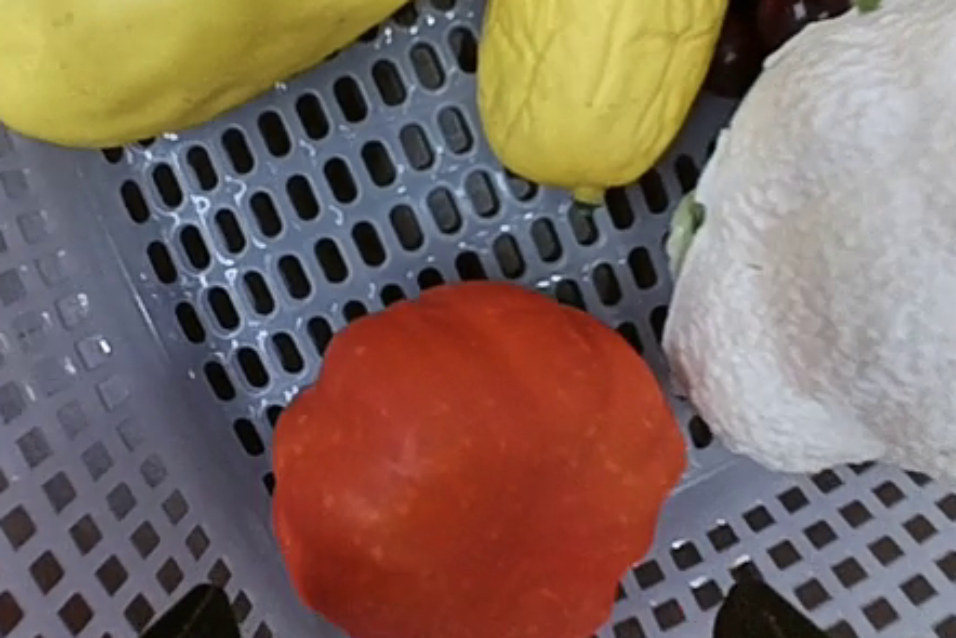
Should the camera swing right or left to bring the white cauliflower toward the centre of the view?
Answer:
right
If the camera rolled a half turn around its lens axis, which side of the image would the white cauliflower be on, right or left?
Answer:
left
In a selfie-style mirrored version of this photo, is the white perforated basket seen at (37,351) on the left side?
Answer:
no
